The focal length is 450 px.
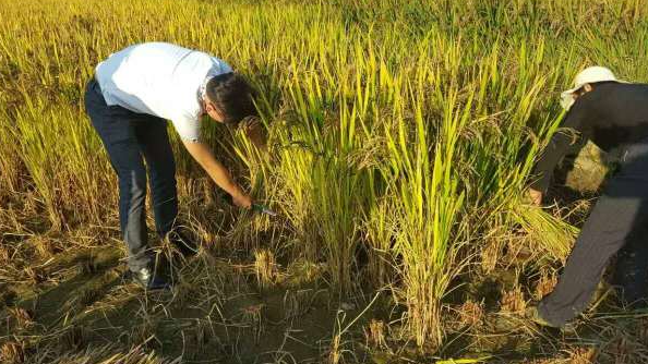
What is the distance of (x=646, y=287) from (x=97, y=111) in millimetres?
2469

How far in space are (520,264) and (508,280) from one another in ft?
0.44

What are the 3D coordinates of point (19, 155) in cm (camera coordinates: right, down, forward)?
(-181, -16, 268)

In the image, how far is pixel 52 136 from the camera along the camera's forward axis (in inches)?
98.4

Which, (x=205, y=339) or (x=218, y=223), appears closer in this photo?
(x=205, y=339)

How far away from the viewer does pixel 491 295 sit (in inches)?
79.0

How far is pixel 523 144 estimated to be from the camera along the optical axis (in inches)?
71.9

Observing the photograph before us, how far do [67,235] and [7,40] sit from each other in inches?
81.1

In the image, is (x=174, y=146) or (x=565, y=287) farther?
(x=174, y=146)

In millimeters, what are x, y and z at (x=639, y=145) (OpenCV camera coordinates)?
(1216, -141, 1754)

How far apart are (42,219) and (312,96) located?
1849mm

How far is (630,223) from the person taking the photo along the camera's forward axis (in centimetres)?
171

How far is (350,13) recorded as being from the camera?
529cm

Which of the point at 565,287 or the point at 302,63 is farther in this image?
the point at 302,63

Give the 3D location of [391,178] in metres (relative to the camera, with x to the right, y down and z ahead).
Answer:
(0.25, -0.01, 1.67)

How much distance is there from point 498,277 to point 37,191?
8.57 ft

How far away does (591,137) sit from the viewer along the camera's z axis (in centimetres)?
206

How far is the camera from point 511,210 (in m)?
1.99

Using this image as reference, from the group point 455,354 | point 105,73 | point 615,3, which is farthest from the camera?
point 615,3

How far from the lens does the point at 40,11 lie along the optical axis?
6628mm

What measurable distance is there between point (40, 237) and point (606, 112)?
9.07 feet

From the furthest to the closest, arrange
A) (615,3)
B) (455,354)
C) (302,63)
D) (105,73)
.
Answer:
(615,3), (302,63), (105,73), (455,354)

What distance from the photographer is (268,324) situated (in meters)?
1.87
